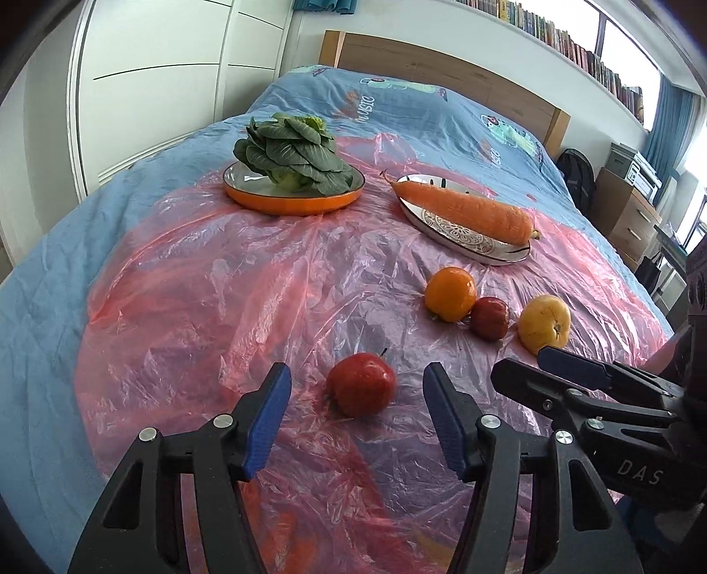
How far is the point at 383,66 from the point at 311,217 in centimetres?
151.8

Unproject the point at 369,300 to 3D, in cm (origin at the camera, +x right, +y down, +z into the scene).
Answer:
(1.0, 0.1, 18.2)

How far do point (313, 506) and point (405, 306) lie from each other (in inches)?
5.54

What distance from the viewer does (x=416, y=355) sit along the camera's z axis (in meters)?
0.16

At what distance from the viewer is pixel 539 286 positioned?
24.9cm

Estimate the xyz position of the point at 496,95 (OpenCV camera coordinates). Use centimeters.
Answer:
(82.2, -117.5, 107.5)

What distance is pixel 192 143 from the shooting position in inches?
15.29

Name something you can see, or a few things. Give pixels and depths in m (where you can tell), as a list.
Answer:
- orange dish (292,200): 0.239 m
- wooden headboard (442,66)
- leafy green vegetable (292,149): 0.242 m
- red apple (361,383): 0.118 m

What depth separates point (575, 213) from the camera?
0.79 metres

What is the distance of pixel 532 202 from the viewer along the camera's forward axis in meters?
0.57

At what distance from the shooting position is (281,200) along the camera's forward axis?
23.7 cm

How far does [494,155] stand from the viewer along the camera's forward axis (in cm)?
84.6

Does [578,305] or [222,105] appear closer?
[578,305]

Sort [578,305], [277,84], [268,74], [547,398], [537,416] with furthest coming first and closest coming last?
1. [268,74]
2. [277,84]
3. [578,305]
4. [537,416]
5. [547,398]

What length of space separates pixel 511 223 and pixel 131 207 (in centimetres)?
43.6

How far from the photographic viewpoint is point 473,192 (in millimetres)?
381

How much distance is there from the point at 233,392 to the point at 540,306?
22.0 centimetres

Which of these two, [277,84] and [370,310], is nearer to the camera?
[370,310]
